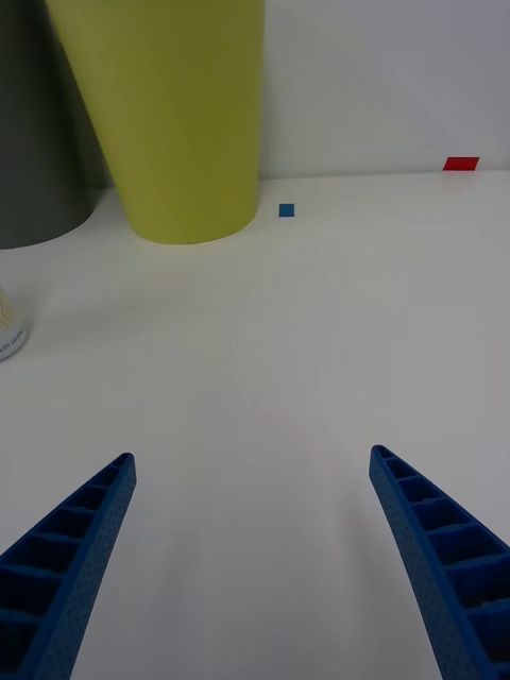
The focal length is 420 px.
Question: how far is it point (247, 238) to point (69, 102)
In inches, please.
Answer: roughly 10.1 inches

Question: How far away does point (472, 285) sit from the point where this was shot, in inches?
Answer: roughly 15.2 inches

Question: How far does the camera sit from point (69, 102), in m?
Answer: roughly 0.471 metres

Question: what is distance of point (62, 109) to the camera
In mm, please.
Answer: roughly 448 millimetres

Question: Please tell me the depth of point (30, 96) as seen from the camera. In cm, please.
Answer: roughly 40.3 centimetres

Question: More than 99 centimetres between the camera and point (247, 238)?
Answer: no

